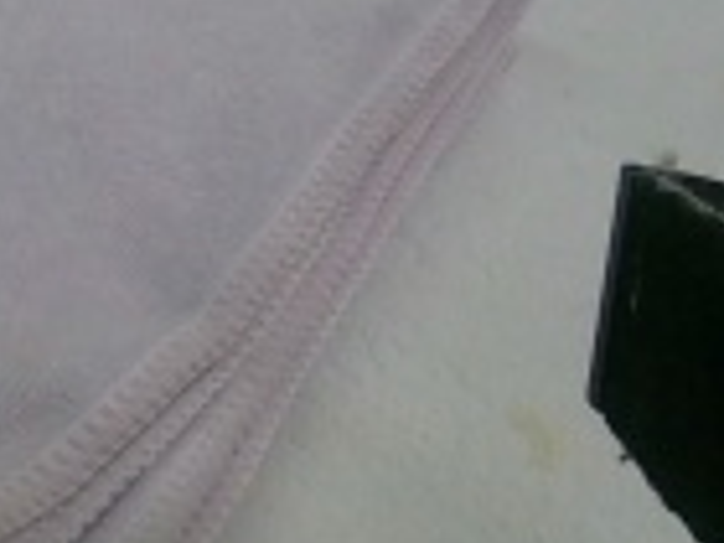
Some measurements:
What's the range from the camera to the spot at pixel x=690, y=395?
A) 182 mm
B) 341 mm
C) 97 mm
D) 641 mm
Answer:
C
Can you tell how far the spot at pixel x=504, y=235 is from the camera?
A) 215 mm
B) 357 mm
Answer:
A
How much farther into the scene does the spot at pixel x=457, y=493 lie than the spot at pixel x=685, y=447?
A) 122 mm
B) 81 mm
Answer:
B
